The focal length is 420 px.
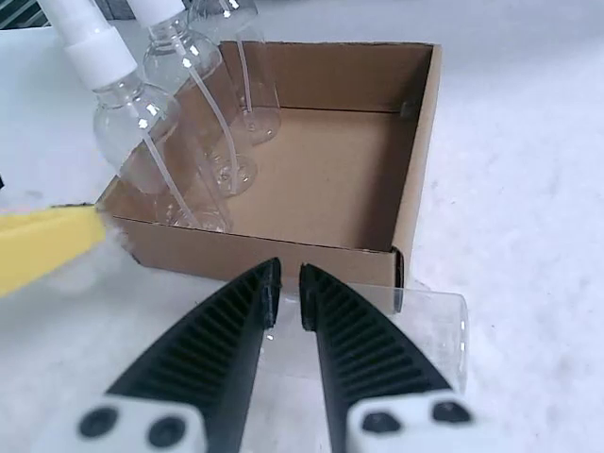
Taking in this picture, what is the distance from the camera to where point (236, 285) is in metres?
0.12

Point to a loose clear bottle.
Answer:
[429, 316]

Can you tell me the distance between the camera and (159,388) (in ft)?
0.28

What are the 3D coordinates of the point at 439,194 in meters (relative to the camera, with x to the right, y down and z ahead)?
(0.083, -0.020, 0.272)

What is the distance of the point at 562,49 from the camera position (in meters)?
0.37

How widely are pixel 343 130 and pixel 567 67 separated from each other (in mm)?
191

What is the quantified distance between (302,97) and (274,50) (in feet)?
0.15

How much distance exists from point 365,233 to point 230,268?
86 mm

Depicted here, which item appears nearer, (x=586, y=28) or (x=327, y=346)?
(x=327, y=346)

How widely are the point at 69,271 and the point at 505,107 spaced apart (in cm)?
32.8

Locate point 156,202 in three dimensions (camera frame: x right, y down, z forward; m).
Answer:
(-0.086, -0.014, 0.240)

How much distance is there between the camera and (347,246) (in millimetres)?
260

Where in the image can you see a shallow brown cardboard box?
(415, 160)

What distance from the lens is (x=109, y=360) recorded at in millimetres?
226

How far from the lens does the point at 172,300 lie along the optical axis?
9.68 inches

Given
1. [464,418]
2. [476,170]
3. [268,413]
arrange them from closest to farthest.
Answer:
1. [464,418]
2. [268,413]
3. [476,170]

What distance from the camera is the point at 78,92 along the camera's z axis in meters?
0.44

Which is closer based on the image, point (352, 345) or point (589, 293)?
point (352, 345)

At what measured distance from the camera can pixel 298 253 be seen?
19.9 cm
